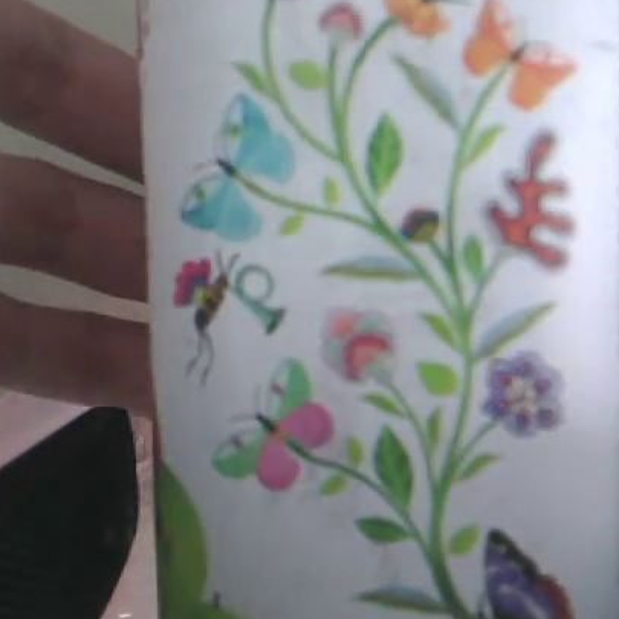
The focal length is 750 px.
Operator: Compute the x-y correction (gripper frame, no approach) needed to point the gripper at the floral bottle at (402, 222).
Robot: 0.002 m to the left, then 0.051 m up
